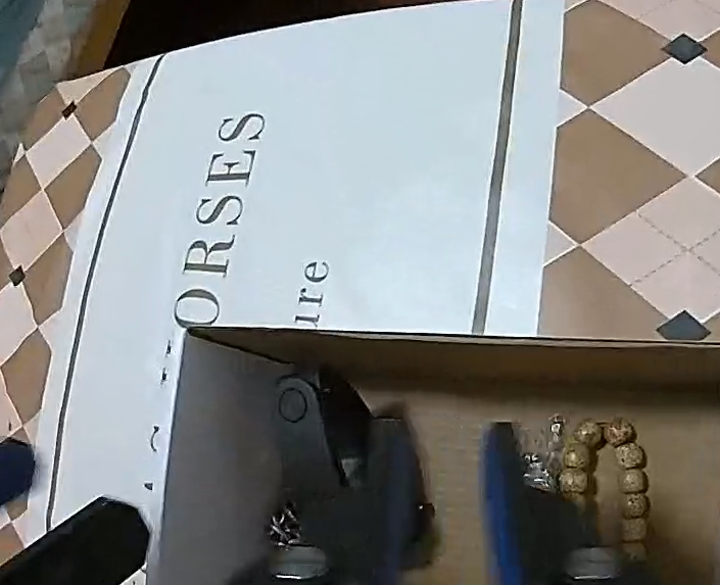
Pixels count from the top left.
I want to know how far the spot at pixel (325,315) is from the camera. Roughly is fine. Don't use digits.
Two hundred sixty-three millimetres.
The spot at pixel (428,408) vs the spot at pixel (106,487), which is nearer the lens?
The spot at pixel (428,408).
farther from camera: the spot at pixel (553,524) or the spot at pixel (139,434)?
The spot at pixel (139,434).
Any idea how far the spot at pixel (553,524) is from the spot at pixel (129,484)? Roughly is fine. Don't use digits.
Two hundred fifty-two millimetres.
